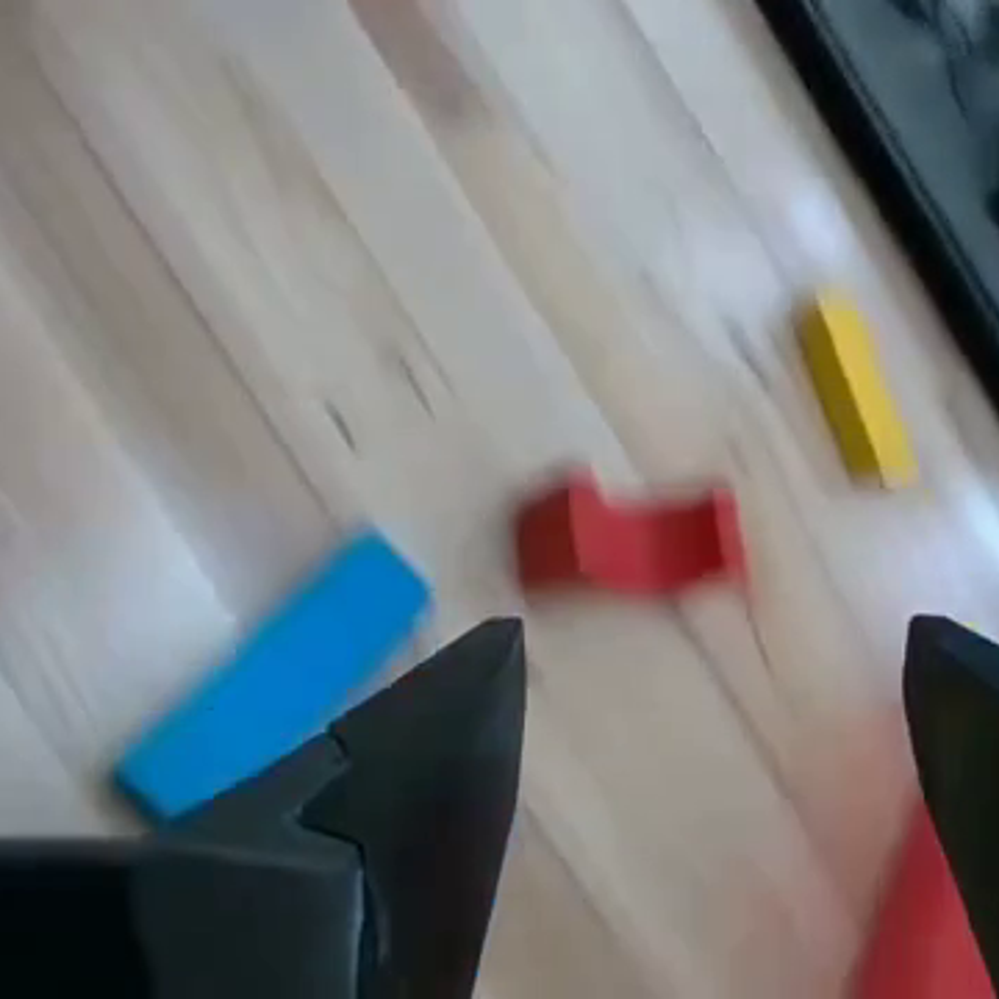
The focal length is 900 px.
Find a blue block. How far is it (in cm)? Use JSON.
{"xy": [314, 653], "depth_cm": 20.1}
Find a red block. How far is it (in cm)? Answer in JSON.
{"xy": [647, 550], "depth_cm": 27.3}
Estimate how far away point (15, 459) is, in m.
0.190
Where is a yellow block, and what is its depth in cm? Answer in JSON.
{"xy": [831, 323], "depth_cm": 36.4}
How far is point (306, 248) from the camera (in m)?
0.249
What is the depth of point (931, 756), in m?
0.096
